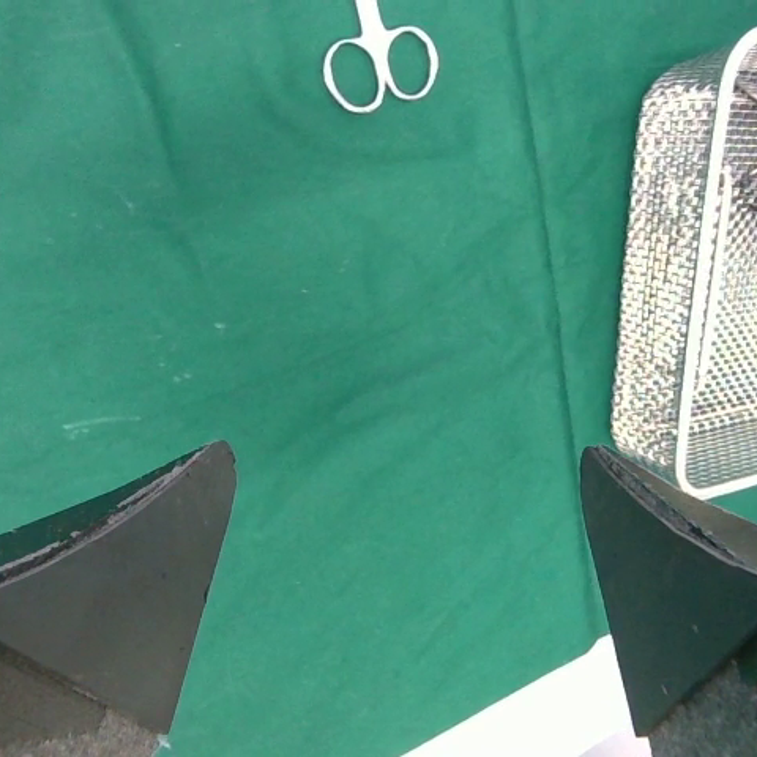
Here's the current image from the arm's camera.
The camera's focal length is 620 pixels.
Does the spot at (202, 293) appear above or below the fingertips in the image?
Above.
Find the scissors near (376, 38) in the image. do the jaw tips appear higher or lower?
Lower.
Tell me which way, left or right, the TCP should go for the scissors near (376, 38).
Left.
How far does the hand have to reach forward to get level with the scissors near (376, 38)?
215mm.
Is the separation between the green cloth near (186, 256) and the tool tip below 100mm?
No.
